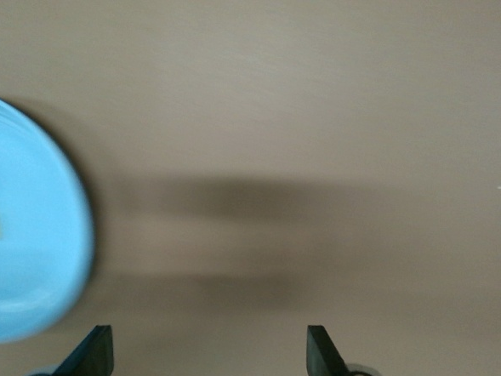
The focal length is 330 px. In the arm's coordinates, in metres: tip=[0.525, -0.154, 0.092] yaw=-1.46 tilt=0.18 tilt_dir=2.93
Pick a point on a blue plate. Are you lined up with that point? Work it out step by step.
Blue plate: pixel (25, 237)
Where the gripper would land: (225, 253)
Offset right in the picture ≈ -0.155 m
Offset up in the picture ≈ 0.017 m
Picture right, in the arm's axes = (cos(yaw), sin(yaw)) = (cos(-1.46), sin(-1.46)) = (0.111, -0.994)
Picture up, in the arm's axes = (-sin(yaw), cos(yaw)) = (0.994, 0.111)
Move = offset right × picture right + offset up × picture up = -0.155 × (0.111, -0.994) + 0.017 × (0.994, 0.111) = (0.000, 0.156) m
Goal = tip + move = (0.525, -0.154) + (0.000, 0.156) = (0.525, 0.002) m
Distance to move = √(0.000² + 0.156²) = 0.156 m
Lined up (within 0.02 m)? 0.156 ≥ 0.02, so no
